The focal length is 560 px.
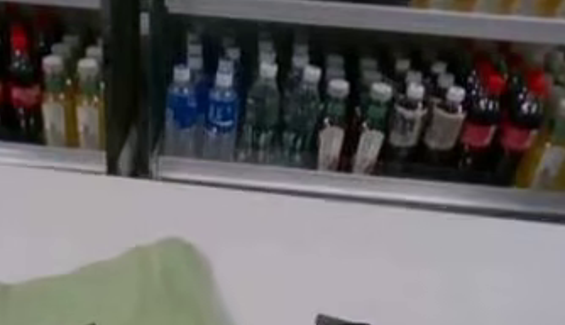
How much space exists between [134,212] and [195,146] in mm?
790

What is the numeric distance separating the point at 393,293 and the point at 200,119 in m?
0.842

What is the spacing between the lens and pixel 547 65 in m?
1.262

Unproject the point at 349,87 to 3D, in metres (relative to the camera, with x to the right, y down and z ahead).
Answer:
(0.128, -0.149, 1.183)

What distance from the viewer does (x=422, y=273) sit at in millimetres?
322

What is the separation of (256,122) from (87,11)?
458 mm

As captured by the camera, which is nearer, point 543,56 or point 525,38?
point 525,38

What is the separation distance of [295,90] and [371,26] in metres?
0.172

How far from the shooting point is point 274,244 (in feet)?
1.061

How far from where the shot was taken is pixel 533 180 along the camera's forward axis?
1.159 meters

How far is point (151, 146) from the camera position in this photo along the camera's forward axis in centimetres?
107.1

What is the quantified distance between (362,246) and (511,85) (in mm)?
906

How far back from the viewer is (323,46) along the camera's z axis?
4.082 ft

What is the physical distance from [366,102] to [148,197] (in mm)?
810

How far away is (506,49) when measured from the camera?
4.073ft

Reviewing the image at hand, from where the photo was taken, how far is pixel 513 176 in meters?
1.174

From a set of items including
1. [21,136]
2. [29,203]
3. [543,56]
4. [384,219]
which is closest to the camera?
[29,203]

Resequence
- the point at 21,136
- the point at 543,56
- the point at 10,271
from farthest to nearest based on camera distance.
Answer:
the point at 543,56
the point at 21,136
the point at 10,271

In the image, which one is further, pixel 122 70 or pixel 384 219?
pixel 122 70

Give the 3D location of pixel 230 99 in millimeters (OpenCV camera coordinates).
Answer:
(-102, -120, 1083)

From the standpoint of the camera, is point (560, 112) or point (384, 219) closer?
point (384, 219)

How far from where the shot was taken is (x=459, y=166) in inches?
45.71

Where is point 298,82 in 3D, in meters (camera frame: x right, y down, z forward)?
(0.025, -0.148, 1.085)
